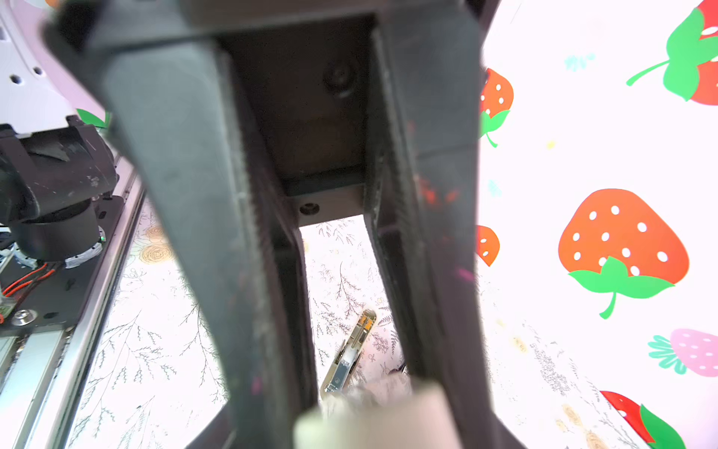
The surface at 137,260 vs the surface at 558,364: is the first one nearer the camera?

Yes.

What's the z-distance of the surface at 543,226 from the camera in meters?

0.569

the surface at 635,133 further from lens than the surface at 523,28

No.

